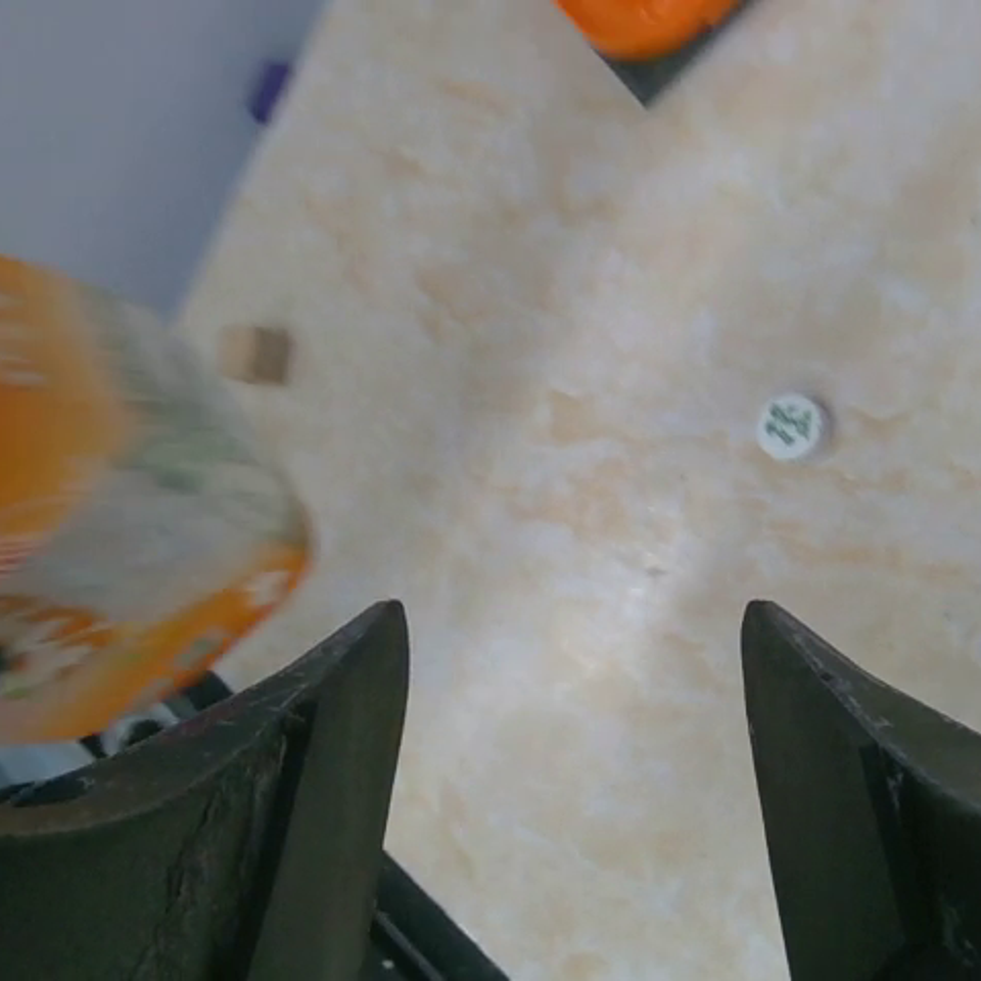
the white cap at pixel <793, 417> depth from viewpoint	386 mm
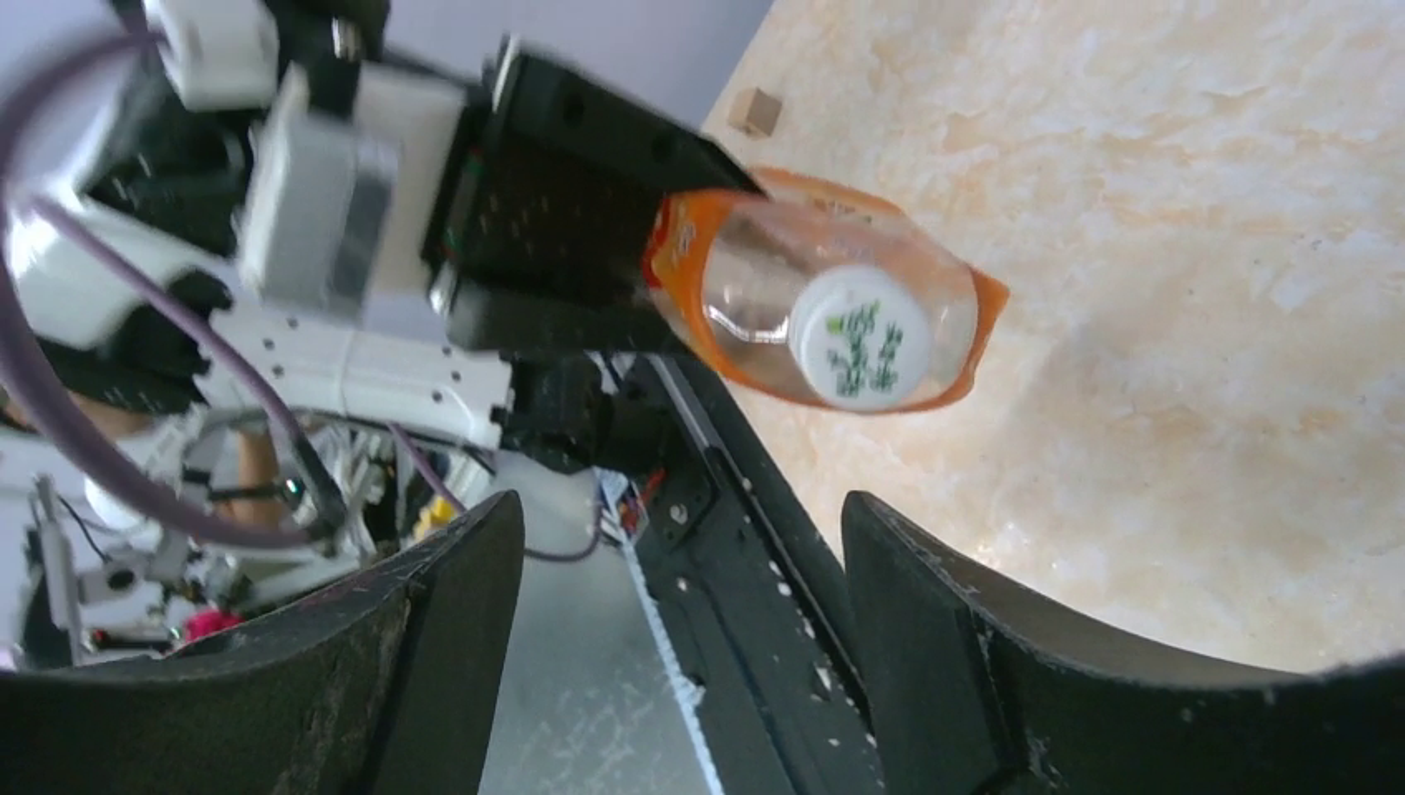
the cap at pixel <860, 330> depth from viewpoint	154 mm
